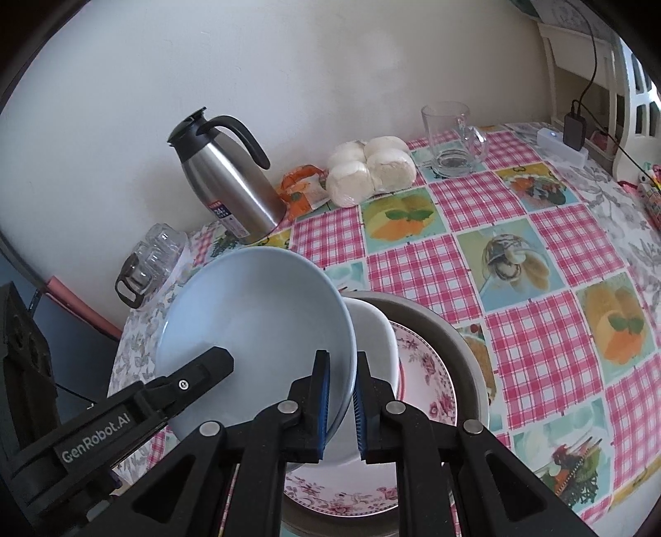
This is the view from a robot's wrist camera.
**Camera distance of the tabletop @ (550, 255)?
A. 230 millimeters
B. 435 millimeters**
A

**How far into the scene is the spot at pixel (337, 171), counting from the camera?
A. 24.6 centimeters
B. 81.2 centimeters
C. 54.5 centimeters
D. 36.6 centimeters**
D

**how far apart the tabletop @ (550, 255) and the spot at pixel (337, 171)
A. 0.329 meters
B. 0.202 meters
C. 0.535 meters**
A

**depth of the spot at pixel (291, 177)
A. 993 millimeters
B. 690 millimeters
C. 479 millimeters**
C

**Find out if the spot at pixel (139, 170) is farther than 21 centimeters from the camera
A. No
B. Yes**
B

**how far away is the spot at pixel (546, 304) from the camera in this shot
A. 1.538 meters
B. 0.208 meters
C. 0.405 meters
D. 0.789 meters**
B

